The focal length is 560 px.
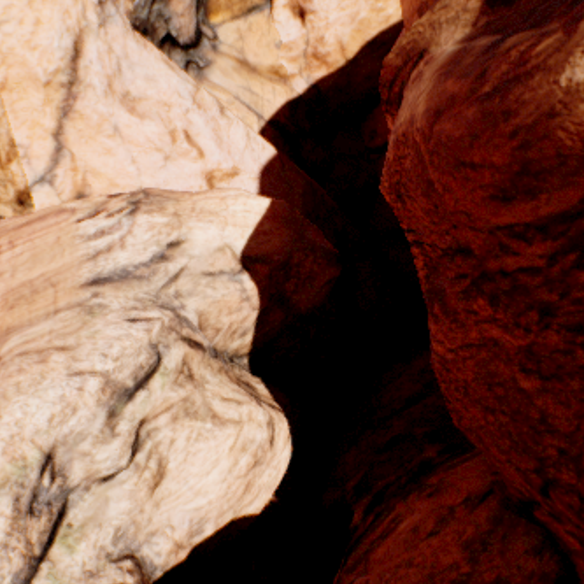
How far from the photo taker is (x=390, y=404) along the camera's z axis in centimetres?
1607

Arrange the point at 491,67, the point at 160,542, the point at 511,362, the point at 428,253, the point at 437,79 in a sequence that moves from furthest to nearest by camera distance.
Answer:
the point at 160,542, the point at 428,253, the point at 437,79, the point at 511,362, the point at 491,67

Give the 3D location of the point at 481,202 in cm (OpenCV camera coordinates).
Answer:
(193, -90, 566)

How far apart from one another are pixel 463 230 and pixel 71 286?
7.07 meters

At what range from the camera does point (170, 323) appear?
10445 mm

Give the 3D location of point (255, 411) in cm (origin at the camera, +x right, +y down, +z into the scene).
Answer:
(-70, 238, 1111)

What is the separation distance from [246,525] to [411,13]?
469 inches

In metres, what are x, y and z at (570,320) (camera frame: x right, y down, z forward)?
(2.60, 0.27, 5.12)

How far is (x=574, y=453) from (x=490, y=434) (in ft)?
5.12

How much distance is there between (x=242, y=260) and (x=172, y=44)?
594 inches

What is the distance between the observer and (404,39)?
9730 millimetres

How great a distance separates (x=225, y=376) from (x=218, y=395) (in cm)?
59

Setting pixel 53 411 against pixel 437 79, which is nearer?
pixel 437 79

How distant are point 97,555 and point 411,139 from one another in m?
7.99

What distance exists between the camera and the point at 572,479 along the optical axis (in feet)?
18.5

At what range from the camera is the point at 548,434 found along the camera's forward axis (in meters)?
5.74

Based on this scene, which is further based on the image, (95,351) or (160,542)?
(160,542)

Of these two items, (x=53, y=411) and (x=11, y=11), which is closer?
(x=53, y=411)

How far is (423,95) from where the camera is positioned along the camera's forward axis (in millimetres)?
7186

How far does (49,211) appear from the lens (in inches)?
470

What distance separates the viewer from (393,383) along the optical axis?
654 inches

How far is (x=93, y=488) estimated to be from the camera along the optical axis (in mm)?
9312

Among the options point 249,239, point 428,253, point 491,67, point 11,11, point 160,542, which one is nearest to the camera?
point 491,67
